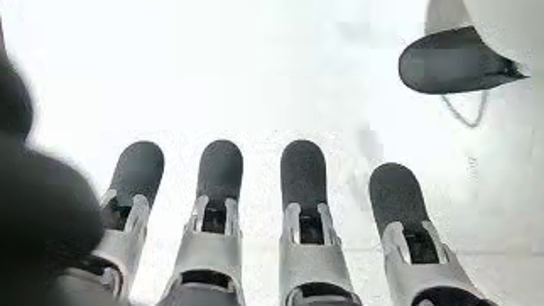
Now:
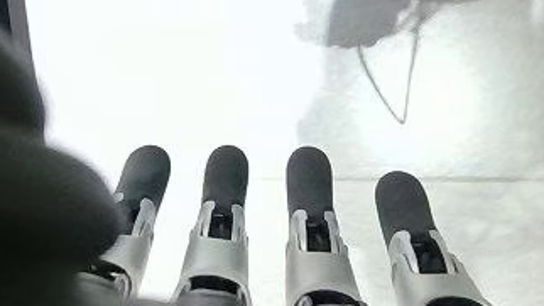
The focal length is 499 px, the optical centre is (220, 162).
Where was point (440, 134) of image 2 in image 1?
[350, 230]
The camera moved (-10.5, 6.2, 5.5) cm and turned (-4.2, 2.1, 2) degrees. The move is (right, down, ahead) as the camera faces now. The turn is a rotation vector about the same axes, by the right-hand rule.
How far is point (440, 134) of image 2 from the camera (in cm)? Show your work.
Match in image 1: (350, 230)
Lens distortion: small
Corrected for the turn = (350, 230) rotated by (4.2, -2.1, -2) degrees = (331, 188)
Parallax in x = 331 - 440 = -109 px
Pixels from centre = 331 - 220 = 111 px
Depth = (focal length * move right - pixels from centre * move ahead) / parallax = (499 * (-10.5) - 111 * 5.5) / (-109) = (-5239.5 - 610.5) / (-109) = -5850 / (-109) = 53.7 cm
